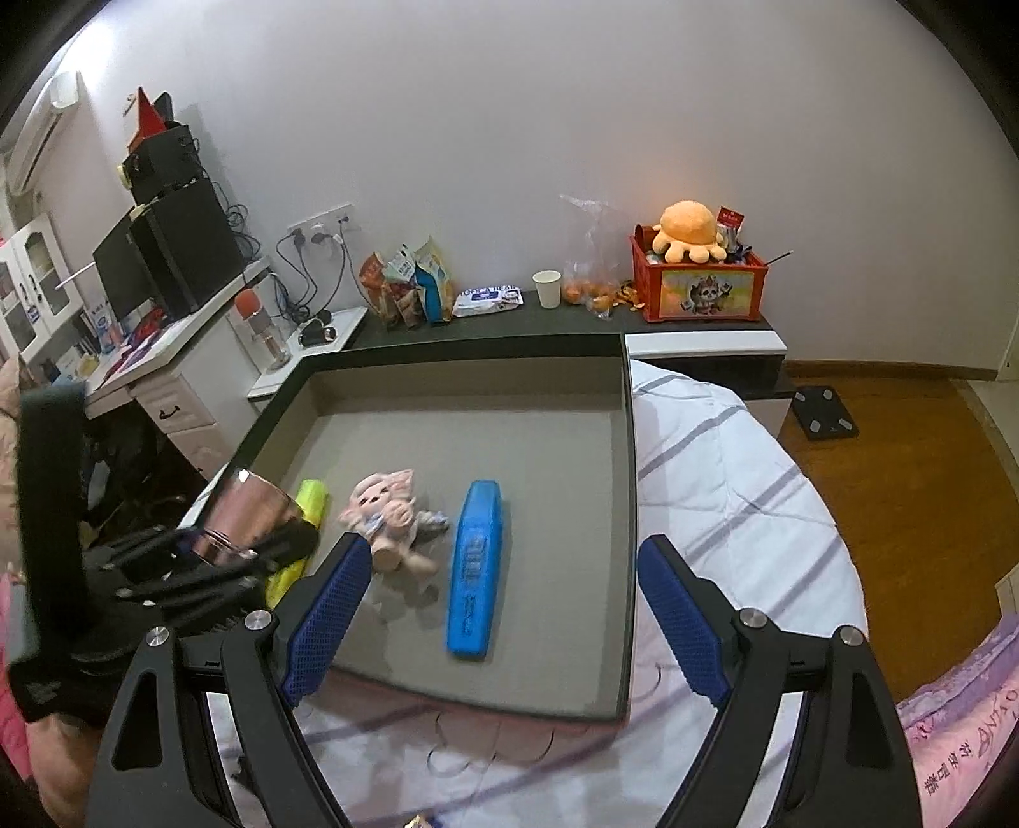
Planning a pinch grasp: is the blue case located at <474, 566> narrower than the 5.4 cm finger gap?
Yes
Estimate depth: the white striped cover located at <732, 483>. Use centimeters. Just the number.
22.1
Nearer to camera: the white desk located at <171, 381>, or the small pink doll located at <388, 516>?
small pink doll
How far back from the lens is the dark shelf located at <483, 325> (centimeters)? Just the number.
102.3
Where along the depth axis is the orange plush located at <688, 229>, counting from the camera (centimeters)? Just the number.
75.3
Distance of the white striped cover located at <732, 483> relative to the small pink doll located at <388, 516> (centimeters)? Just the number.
20.8
